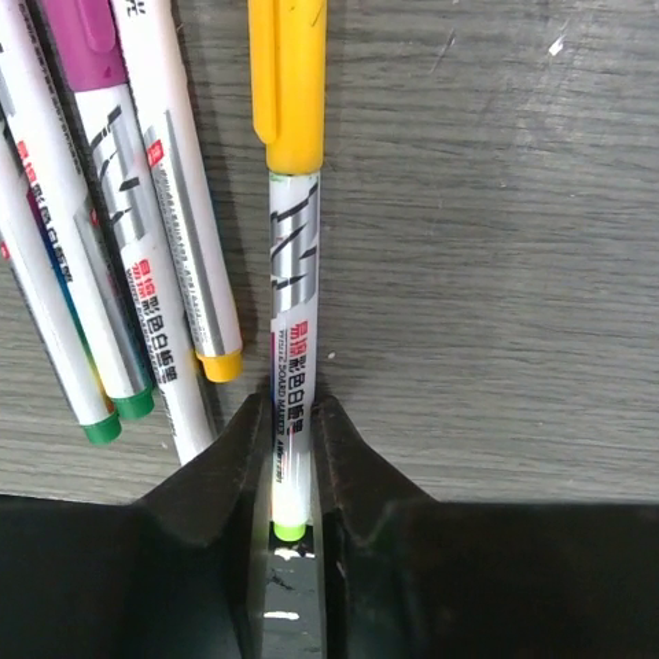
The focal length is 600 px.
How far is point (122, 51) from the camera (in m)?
0.104
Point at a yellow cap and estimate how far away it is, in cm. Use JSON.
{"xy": [221, 367], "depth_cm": 13.5}
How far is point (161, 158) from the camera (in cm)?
11.3
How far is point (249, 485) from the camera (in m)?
0.090
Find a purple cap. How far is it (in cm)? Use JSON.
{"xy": [92, 76], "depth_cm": 10.6}
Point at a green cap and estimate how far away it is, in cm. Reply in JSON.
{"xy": [132, 405], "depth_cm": 14.2}
